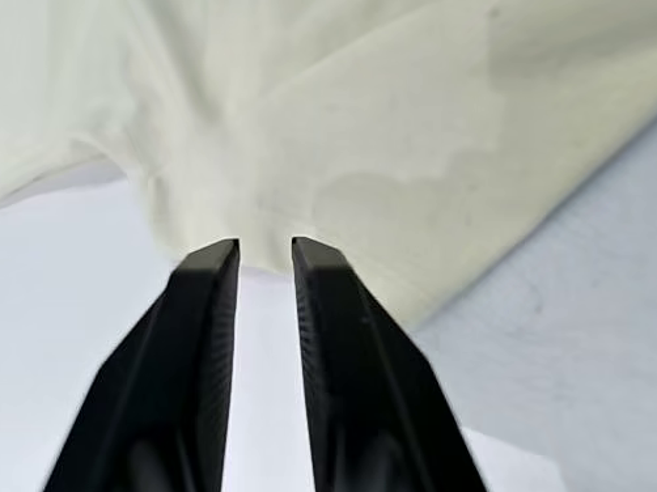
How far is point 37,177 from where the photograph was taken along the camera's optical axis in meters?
0.226

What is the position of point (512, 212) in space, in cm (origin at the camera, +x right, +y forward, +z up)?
(5.3, 12.0, 1.0)

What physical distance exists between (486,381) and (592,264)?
0.140ft

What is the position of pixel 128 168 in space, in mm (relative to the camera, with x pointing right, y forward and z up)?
(-99, 187, 39)

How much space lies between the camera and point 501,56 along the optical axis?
0.404 feet

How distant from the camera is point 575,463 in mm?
110

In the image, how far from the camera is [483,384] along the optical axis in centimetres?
12.0

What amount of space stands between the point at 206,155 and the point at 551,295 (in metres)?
0.138

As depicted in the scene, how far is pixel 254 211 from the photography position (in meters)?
0.155

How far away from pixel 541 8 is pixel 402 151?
0.053m

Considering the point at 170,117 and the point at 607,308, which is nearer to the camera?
the point at 607,308

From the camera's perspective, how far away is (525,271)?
0.119 meters

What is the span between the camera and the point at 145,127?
0.610 feet

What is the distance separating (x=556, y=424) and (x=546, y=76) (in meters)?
0.096

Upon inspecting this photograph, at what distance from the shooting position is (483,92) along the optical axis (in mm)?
125

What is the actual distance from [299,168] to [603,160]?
9.2 centimetres

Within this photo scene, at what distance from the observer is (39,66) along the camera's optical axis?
23.5 centimetres

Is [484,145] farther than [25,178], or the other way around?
[25,178]

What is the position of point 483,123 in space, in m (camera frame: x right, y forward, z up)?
(0.047, 0.125, 0.037)

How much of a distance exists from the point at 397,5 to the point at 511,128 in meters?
0.058
